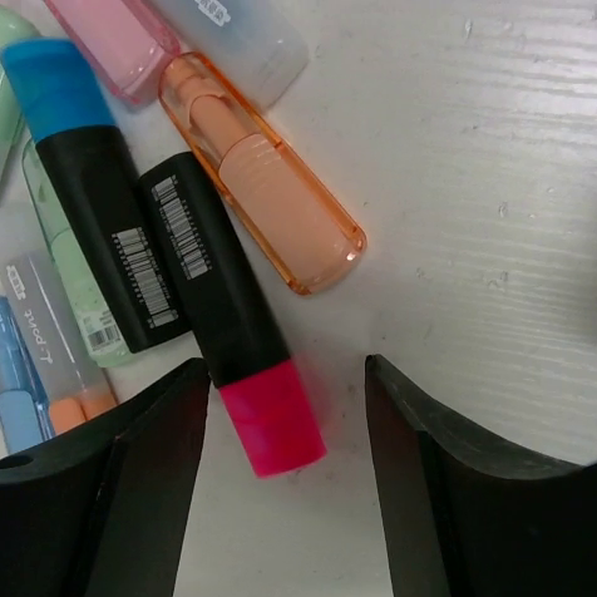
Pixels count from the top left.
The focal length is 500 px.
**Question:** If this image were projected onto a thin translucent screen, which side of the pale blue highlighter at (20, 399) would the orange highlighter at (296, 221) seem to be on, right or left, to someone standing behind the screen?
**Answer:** left

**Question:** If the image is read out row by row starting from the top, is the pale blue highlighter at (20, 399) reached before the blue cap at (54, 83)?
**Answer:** no

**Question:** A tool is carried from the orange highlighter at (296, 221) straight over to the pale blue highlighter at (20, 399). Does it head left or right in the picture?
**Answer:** left

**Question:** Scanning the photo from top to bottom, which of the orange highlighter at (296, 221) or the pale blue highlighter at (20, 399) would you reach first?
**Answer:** the orange highlighter

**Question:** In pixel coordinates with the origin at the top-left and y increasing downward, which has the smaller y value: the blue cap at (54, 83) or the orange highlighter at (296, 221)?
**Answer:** the blue cap

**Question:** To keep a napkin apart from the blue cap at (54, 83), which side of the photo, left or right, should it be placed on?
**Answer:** right

